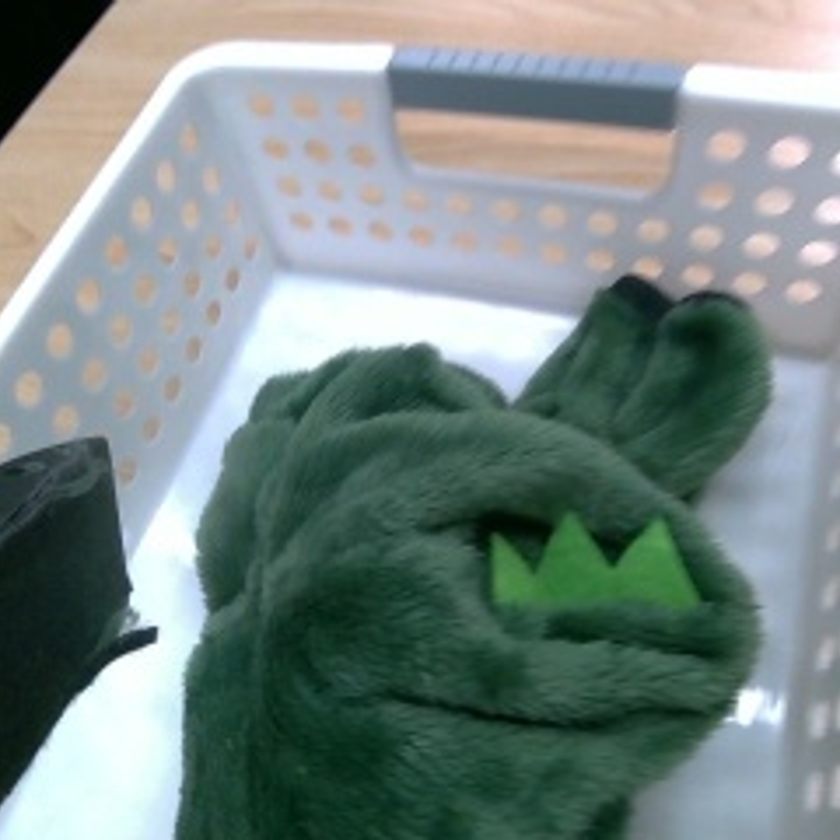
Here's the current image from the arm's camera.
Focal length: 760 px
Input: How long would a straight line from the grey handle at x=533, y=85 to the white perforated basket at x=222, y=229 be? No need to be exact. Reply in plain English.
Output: Looks like 11 cm.
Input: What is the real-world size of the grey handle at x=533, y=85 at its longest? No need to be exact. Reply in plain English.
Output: Looks like 8 cm.
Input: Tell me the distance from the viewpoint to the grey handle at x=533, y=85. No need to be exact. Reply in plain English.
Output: Close to 20 cm.
